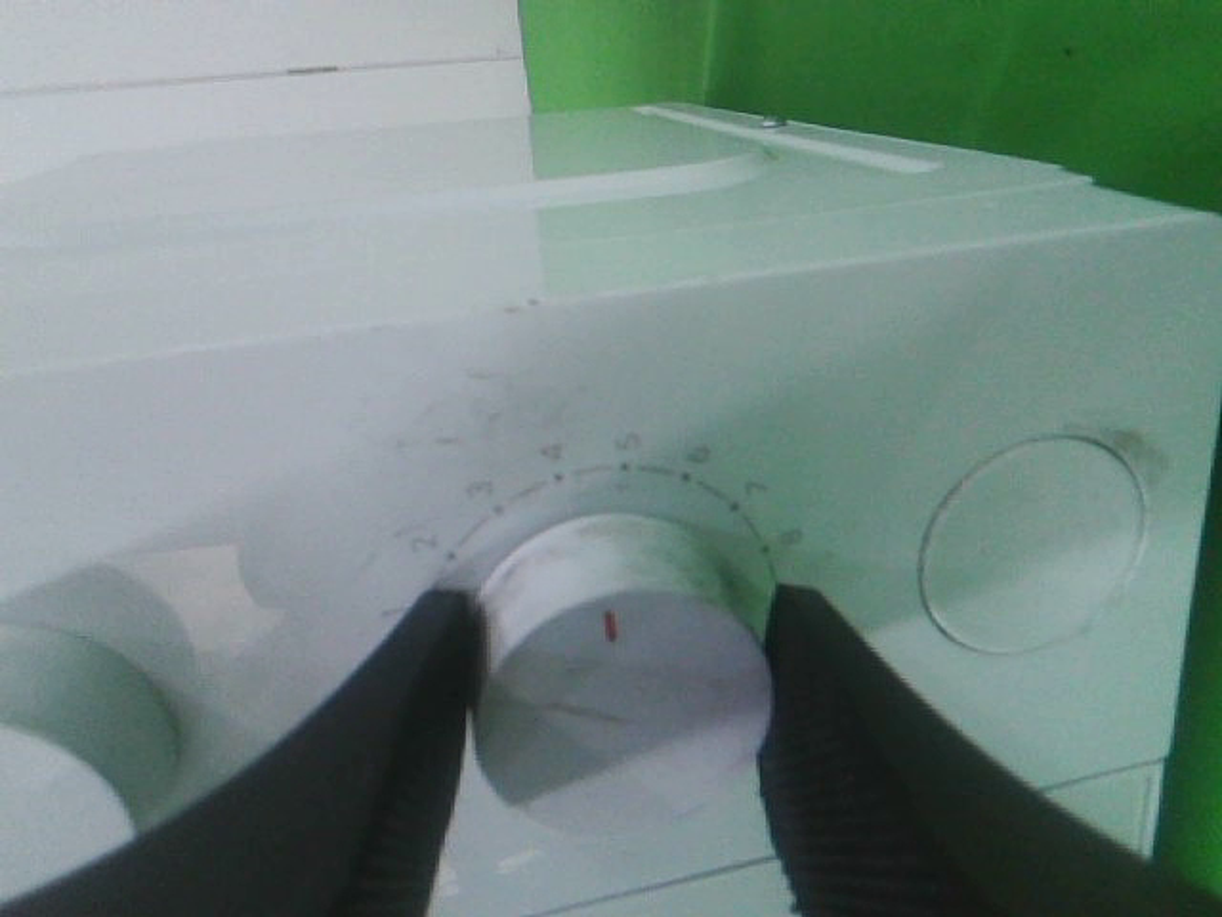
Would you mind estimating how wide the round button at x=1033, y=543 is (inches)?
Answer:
1.3 inches
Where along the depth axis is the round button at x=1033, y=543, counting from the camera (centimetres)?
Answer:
12.6 centimetres
